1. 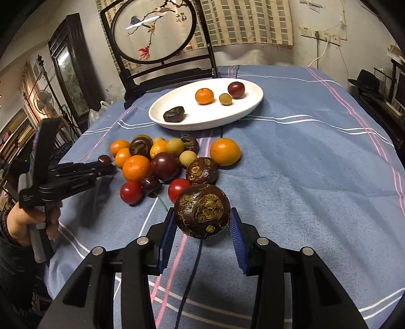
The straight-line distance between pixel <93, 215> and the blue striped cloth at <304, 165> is 32 centimeters.
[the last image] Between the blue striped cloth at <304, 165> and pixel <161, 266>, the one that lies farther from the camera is the blue striped cloth at <304, 165>.
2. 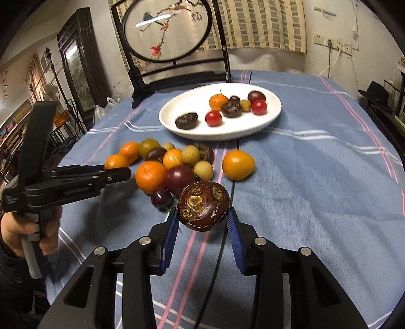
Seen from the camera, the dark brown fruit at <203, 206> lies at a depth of 11 centimeters.
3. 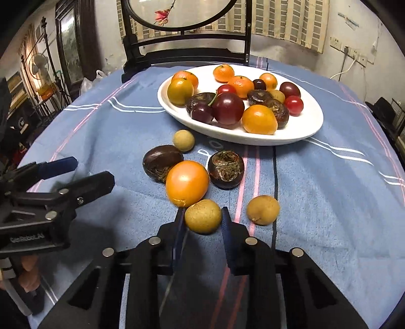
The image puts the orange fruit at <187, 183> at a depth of 12 centimeters.
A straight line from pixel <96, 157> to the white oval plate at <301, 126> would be 28 centimeters long.
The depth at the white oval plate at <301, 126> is 18 centimeters.
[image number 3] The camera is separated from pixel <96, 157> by 17 centimeters.
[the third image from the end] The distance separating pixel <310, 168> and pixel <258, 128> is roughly 11 centimeters.
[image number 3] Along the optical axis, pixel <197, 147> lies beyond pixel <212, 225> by 7 centimeters.
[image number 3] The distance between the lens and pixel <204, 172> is 12 centimeters.
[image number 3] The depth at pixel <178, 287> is 9 centimeters.
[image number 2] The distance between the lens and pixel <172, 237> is 9 centimeters.
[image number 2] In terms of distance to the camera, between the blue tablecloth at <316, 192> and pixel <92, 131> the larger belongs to pixel <92, 131>.
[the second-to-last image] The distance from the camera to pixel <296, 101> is 32 centimeters.
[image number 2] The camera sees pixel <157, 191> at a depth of 18 centimeters.
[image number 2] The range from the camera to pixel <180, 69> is 105 centimeters.
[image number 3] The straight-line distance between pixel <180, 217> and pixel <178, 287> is 6 centimeters.
